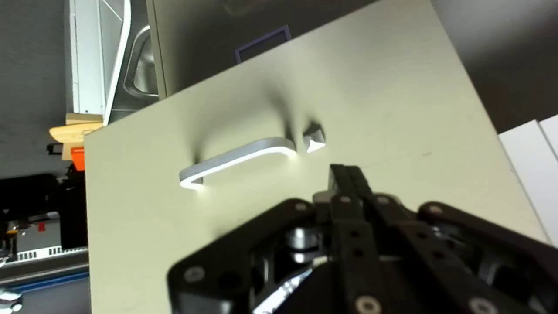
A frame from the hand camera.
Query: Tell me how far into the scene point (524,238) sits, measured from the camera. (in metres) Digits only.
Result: 0.104
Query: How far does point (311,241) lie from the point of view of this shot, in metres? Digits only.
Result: 0.122
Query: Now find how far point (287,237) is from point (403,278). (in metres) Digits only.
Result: 0.039
